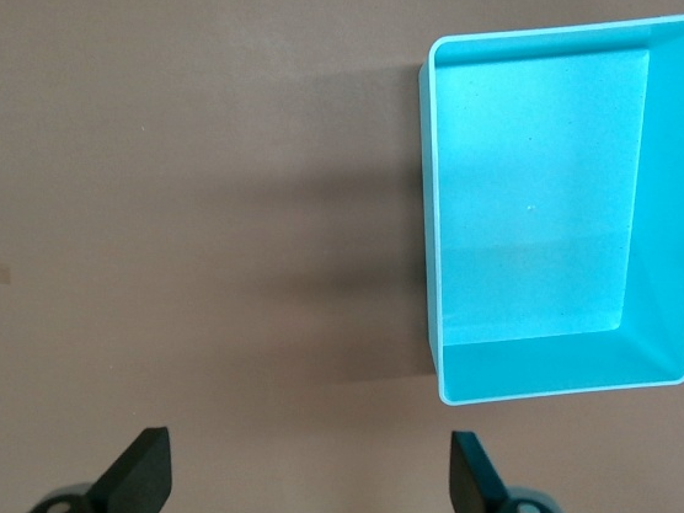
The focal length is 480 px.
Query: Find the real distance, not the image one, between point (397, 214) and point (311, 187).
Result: 0.093 metres.
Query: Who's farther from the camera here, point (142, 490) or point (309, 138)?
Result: Point (309, 138).
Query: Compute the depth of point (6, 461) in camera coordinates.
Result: 0.573 metres.
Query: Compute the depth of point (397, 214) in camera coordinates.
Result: 0.497 metres.
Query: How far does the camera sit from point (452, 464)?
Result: 0.142 metres.
